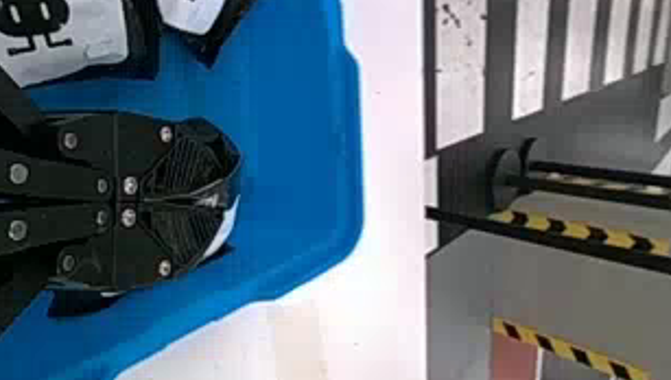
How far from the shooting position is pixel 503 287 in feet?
8.13

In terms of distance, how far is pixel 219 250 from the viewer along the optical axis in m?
0.27

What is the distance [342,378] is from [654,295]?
2093 millimetres

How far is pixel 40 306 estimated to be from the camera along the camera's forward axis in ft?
0.73

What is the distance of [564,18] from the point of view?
268.6 centimetres

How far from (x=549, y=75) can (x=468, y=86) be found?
3.092 feet

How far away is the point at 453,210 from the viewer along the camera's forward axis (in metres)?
2.09

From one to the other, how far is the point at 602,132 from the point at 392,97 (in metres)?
3.91

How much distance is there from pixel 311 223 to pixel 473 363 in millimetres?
2540

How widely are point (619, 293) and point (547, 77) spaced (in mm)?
1269

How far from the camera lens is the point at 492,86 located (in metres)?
2.17

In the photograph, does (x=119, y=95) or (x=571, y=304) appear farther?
(x=571, y=304)

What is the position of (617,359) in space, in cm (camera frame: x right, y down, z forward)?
(135.0, 81.3, 213.2)

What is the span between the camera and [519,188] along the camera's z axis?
253.5 cm

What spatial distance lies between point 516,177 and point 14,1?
238.0 centimetres

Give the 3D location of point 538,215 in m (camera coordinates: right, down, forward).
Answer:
(1.039, 0.129, 2.335)

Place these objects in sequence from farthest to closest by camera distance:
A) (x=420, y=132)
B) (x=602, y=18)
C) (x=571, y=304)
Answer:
(x=602, y=18)
(x=571, y=304)
(x=420, y=132)

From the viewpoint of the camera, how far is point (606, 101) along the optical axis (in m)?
3.63

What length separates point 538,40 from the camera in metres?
2.46

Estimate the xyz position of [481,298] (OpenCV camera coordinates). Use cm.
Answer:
(78.2, 57.8, 245.2)

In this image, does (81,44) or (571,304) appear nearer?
(81,44)

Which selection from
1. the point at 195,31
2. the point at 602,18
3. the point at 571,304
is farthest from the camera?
the point at 602,18
